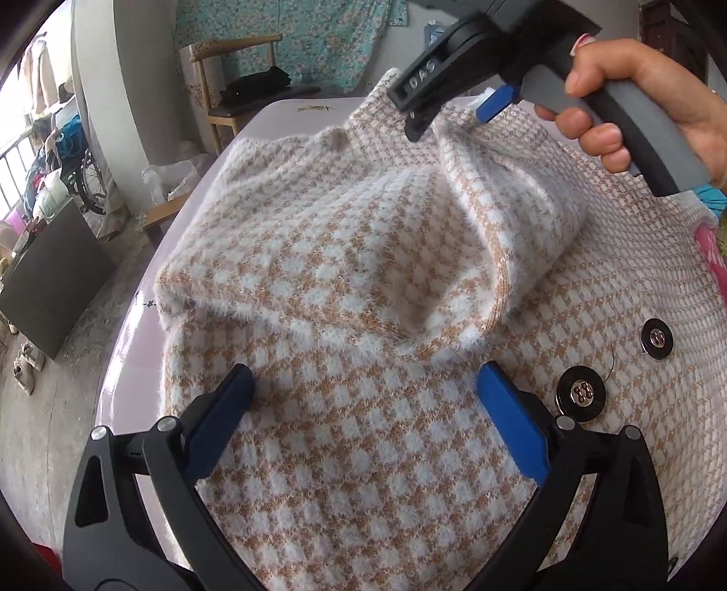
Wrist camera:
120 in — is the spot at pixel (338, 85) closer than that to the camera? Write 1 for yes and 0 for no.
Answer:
1
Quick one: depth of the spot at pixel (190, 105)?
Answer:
Its depth is about 1055 mm.
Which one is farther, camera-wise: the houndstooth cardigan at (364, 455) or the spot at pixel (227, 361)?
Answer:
The spot at pixel (227, 361).
